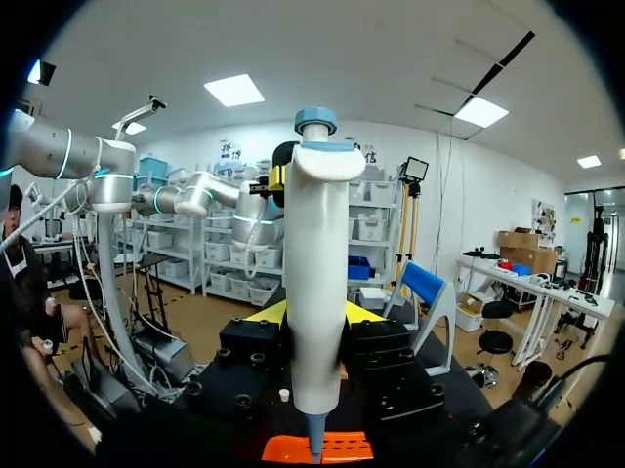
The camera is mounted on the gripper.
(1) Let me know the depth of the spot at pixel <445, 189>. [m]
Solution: about 2.564 metres
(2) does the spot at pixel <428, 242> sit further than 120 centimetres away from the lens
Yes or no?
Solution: yes
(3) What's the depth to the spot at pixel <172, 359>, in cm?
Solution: about 76.9 centimetres
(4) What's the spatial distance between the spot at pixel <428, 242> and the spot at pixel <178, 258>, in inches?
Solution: about 152.7 inches
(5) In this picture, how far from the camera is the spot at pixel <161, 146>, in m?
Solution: about 3.078 metres
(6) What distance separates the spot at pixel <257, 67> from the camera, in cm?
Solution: about 156.6 centimetres
